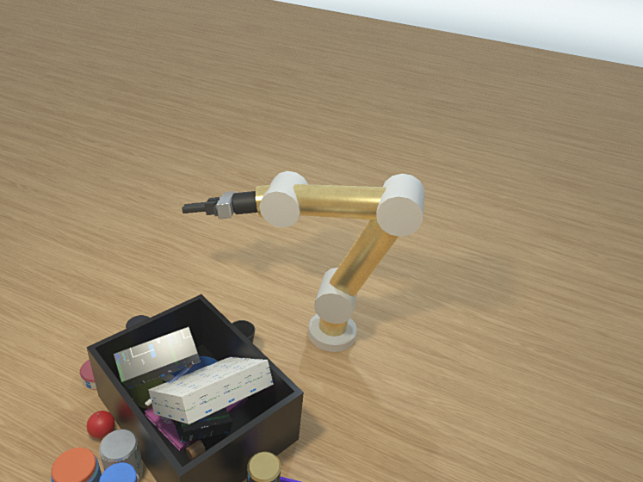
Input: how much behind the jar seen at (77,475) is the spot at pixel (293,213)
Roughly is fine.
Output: From the viewpoint, the spot at pixel (293,213) is farther than the jar seen at (77,475) by approximately 30 centimetres.
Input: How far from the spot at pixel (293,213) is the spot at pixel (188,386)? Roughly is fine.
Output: From the spot at pixel (188,386) to the spot at pixel (293,213) it is 48 centimetres.
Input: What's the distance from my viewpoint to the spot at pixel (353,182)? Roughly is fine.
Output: The spot at pixel (353,182) sits 226 centimetres from the camera.
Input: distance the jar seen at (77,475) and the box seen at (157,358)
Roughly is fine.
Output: The straight-line distance between the jar seen at (77,475) and the box seen at (157,358) is 26 centimetres.
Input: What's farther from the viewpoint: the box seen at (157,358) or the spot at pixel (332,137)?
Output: For the box seen at (157,358) versus the spot at pixel (332,137), the deeper object is the spot at pixel (332,137).
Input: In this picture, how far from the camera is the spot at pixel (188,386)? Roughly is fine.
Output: From where the picture was taken, the spot at pixel (188,386) is about 109 centimetres away.
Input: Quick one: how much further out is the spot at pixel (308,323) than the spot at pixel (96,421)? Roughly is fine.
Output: Along the viewing axis, the spot at pixel (308,323) lies beyond the spot at pixel (96,421) by 39 centimetres.
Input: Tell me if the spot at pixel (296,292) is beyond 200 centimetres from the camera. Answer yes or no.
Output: no
